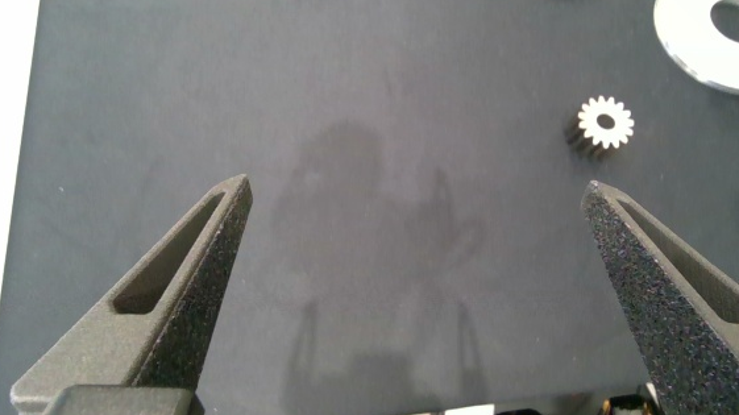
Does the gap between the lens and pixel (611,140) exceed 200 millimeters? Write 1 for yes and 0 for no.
1
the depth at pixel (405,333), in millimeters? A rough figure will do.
300
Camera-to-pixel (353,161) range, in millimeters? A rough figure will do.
335
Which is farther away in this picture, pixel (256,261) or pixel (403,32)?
pixel (403,32)
